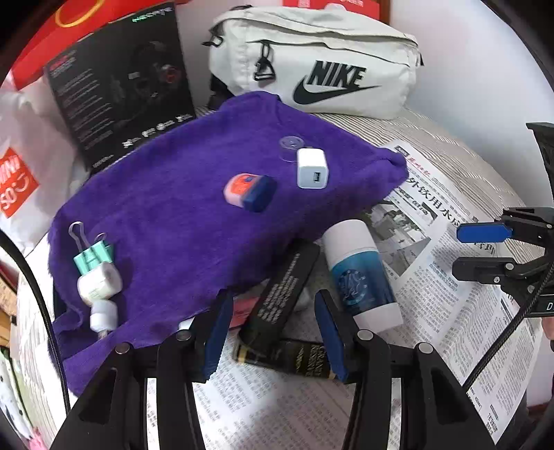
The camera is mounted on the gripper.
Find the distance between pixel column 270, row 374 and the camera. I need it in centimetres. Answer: Roughly 11.5cm.
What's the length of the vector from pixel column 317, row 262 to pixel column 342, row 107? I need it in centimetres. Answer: Roughly 27.2cm.
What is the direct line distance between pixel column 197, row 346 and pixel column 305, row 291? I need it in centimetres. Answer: Roughly 8.0cm.
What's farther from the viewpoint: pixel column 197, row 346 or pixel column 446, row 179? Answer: Pixel column 446, row 179.
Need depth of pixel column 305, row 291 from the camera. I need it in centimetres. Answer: Roughly 13.3cm.
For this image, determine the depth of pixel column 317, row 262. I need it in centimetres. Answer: Roughly 15.6cm.
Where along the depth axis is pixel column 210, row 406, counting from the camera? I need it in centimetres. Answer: Roughly 10.2cm.
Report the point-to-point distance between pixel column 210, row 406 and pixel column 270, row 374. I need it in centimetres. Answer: Roughly 4.8cm.
